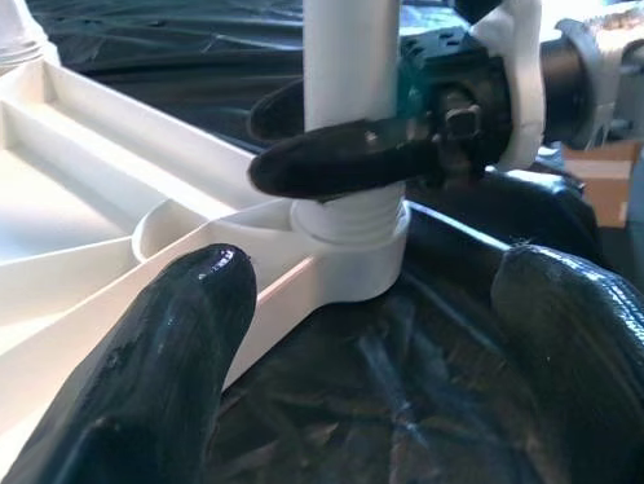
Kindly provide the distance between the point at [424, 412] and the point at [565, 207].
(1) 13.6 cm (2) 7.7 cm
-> 1
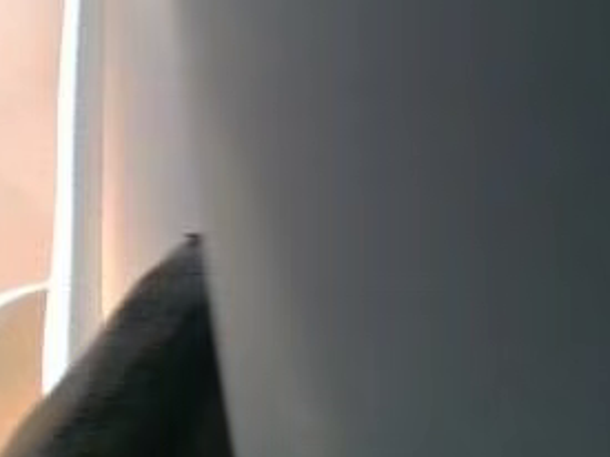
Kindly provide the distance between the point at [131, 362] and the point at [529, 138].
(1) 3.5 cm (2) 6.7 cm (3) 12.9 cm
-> 1
